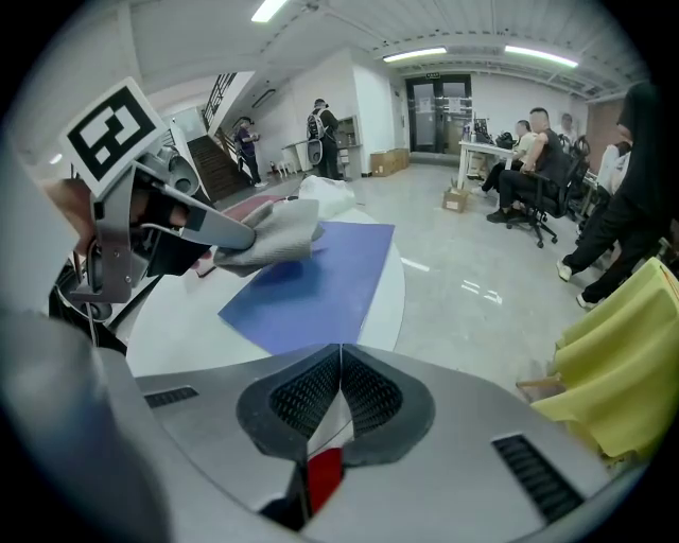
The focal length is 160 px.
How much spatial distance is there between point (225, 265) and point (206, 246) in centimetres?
2.9

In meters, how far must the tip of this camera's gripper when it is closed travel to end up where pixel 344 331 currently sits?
0.024

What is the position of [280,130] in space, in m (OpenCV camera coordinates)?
(-1.726, -3.794, 3.574)

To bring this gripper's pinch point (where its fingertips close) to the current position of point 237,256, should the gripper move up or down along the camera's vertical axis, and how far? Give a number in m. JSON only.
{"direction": "up", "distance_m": 0.063}

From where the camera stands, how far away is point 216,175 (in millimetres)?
3772

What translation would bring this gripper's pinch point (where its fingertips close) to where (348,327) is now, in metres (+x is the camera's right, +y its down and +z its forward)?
(0.012, -0.001, 0.025)

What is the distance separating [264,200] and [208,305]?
0.777 ft

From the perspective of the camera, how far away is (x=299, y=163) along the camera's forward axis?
3.690 m

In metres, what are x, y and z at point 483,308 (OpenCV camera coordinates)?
(0.795, 0.237, 0.723)

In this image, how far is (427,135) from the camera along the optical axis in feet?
11.095

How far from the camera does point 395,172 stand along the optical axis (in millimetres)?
3148

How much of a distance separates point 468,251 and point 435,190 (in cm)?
148.5

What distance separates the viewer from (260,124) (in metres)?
3.823

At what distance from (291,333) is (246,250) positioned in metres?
0.097

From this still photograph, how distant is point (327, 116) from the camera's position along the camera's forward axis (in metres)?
2.102

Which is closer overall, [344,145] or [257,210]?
[257,210]

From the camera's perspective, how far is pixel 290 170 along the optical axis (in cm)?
384.1

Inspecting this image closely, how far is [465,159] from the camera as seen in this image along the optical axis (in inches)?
49.71

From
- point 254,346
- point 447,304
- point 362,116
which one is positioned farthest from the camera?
point 362,116

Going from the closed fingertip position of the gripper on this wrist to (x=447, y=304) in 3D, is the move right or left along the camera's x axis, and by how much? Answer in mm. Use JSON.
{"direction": "right", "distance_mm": 593}

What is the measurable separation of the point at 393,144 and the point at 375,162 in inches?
45.75

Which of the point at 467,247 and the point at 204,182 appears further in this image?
the point at 204,182

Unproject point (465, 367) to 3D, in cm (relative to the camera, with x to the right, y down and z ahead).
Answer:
(55.1, 45.6, 54.7)

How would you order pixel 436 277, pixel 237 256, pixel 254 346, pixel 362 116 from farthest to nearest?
pixel 362 116 → pixel 436 277 → pixel 237 256 → pixel 254 346

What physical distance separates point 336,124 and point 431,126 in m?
2.892

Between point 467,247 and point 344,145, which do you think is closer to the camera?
point 467,247

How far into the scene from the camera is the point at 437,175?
8.740 ft
